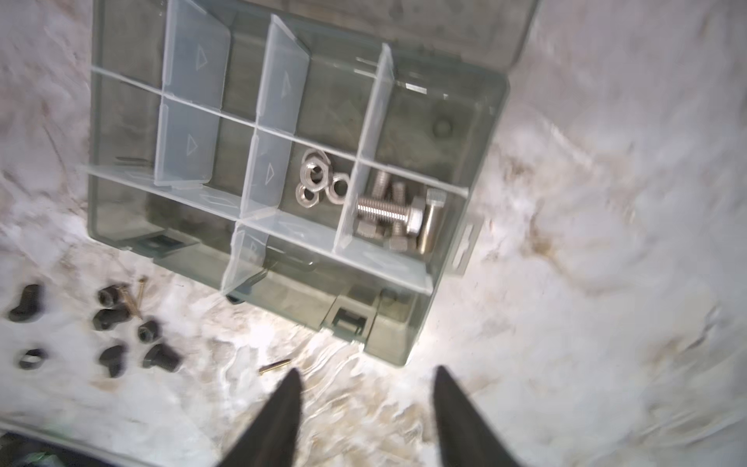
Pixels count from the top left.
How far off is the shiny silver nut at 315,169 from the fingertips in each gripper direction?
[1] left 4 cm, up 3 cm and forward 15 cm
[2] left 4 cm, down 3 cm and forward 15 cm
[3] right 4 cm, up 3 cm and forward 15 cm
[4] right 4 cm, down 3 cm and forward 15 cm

[1] left 4 cm, up 3 cm and forward 15 cm

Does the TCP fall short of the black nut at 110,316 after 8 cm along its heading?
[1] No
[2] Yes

[2] Yes

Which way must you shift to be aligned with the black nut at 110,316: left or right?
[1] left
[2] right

[1] left

